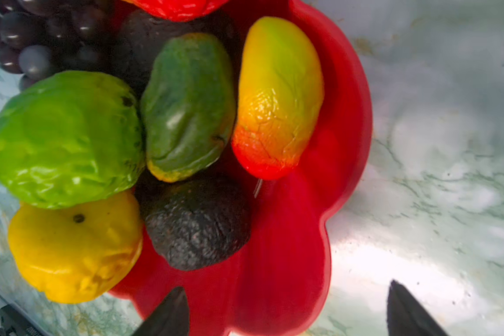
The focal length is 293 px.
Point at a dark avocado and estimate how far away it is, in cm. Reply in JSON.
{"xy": [199, 224], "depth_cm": 15.7}
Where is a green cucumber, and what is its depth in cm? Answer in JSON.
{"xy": [188, 105], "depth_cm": 11.4}
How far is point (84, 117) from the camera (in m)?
0.134
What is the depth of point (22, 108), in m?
0.132
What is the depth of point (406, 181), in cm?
15.6
